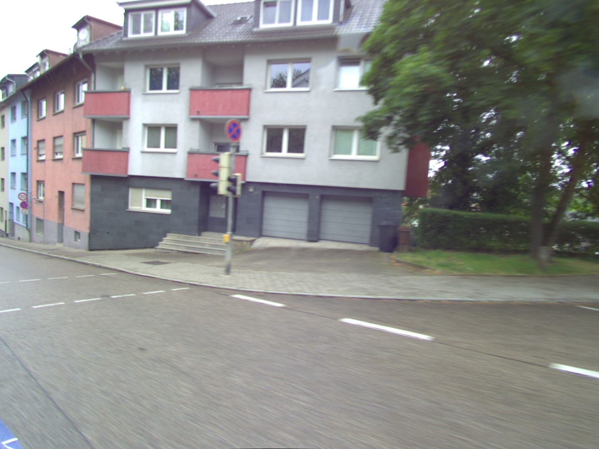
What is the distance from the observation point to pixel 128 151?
17.3 m

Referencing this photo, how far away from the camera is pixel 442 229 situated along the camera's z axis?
14.1 metres

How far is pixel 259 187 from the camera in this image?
52.7 feet

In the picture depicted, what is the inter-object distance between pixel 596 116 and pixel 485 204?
14.0m

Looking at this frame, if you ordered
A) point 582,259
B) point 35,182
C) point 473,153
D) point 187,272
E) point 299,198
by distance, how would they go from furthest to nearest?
1. point 35,182
2. point 473,153
3. point 299,198
4. point 582,259
5. point 187,272

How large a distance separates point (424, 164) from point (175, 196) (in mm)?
11112

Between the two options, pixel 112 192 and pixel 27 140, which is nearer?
pixel 112 192

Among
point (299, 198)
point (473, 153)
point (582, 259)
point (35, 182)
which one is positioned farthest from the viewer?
point (35, 182)

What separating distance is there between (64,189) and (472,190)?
23460mm

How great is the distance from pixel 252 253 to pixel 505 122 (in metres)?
9.53

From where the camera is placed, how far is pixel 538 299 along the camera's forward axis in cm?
825

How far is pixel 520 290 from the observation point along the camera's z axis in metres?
8.82

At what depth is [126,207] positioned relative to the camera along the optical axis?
17.8 m

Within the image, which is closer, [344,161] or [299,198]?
[344,161]

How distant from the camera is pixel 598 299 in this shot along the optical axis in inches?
328

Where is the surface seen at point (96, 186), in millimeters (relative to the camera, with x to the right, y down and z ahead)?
(-10167, -1862, 18088)

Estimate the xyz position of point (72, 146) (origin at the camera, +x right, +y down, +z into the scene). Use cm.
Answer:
(-1300, -430, 2052)

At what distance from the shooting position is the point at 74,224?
20.3 m

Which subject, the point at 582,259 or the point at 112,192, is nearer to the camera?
the point at 582,259

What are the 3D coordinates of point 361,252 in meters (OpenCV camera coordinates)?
(2.32, 1.00, 14.14)

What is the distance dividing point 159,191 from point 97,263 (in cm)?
513

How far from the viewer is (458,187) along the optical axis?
22243mm

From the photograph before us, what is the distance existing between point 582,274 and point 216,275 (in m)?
10.00
